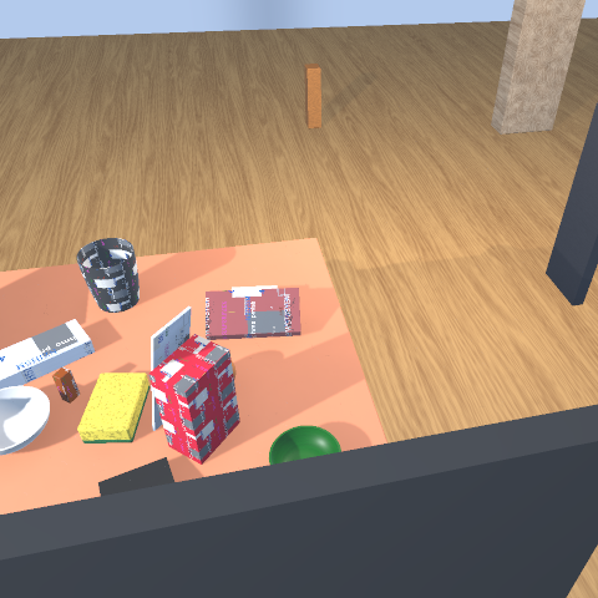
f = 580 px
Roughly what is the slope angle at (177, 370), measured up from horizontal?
0°

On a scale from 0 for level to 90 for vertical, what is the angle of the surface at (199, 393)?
90°

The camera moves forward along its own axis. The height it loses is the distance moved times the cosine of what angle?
50°

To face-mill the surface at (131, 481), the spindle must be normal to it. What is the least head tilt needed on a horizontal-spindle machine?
80°

